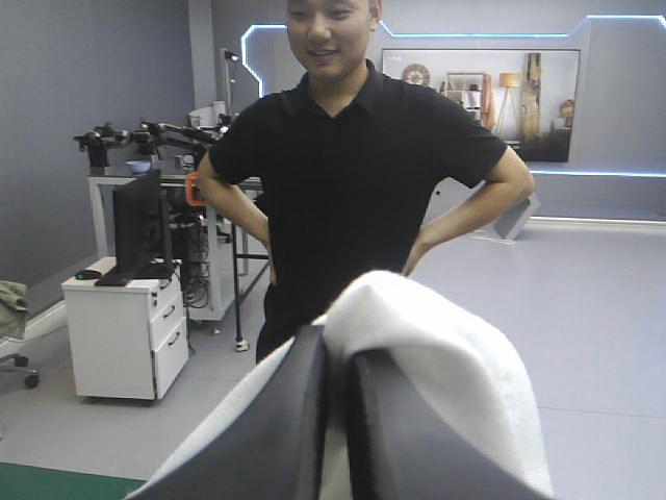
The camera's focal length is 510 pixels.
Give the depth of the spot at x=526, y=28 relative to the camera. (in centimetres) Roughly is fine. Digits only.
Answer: 513
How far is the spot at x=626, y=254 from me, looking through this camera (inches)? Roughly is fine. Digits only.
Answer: 186
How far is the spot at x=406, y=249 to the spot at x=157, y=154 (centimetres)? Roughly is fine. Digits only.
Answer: 260
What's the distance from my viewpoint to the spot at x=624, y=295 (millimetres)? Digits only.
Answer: 3807
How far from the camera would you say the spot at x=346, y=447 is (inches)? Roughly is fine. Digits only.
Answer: 4
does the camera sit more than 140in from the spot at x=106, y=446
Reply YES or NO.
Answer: NO
